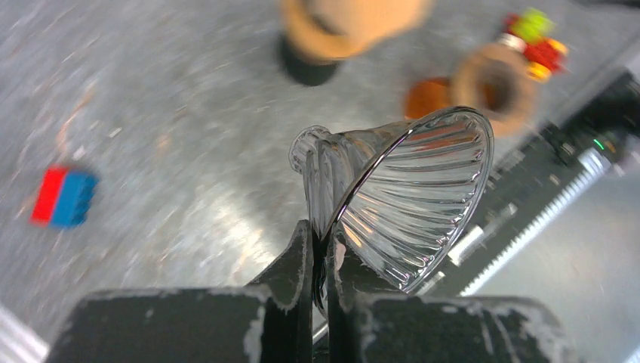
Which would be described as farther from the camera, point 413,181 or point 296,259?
point 413,181

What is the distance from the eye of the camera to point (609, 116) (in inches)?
20.35

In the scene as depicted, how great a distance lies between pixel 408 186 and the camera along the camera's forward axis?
18.2 centimetres

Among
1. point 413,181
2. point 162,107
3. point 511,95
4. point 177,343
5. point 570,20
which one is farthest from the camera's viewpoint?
point 570,20

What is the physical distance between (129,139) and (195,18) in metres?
0.172

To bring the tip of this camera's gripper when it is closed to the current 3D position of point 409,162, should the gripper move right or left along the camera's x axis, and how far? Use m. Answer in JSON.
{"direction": "right", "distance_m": 0.047}

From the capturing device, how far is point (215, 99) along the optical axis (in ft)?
1.375

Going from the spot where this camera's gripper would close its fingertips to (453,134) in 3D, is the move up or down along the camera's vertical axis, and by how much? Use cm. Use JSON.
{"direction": "up", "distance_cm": 4.1}

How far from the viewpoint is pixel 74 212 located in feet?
1.200

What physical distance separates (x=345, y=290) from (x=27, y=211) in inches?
18.61

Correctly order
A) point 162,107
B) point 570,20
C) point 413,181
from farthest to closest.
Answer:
point 570,20, point 162,107, point 413,181

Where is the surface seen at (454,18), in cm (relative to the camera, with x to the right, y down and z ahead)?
(19.4, -24.5, 48.5)

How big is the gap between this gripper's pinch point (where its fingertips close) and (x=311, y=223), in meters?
0.018

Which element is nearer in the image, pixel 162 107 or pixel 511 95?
pixel 511 95

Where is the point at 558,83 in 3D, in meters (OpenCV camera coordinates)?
(0.386, -0.164, 0.536)

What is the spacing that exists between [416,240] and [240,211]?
302 mm

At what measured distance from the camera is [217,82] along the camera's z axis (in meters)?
0.418

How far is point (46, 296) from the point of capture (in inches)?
15.46

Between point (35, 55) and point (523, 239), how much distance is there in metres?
0.725

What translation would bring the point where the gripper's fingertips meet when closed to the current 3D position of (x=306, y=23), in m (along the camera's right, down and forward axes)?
(-0.016, -0.164, 0.149)

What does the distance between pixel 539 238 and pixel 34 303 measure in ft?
2.404

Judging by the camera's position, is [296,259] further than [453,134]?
No

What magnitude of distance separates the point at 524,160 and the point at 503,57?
249mm

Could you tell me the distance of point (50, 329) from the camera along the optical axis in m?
0.396

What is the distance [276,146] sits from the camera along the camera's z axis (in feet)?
1.447

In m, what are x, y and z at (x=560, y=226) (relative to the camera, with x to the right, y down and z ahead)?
(0.405, 0.076, 0.557)

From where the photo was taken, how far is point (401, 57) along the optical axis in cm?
47.1
